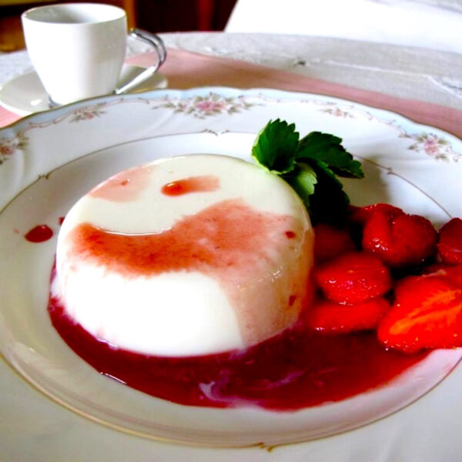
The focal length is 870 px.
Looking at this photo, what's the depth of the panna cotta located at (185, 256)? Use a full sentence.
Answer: Relative to the camera, the panna cotta located at (185, 256) sits at a depth of 249 millimeters.
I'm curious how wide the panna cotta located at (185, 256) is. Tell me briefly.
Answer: The panna cotta located at (185, 256) measures 75 millimeters across.
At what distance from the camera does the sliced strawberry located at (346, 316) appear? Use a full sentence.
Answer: In camera coordinates, the sliced strawberry located at (346, 316) has a depth of 251 millimeters.
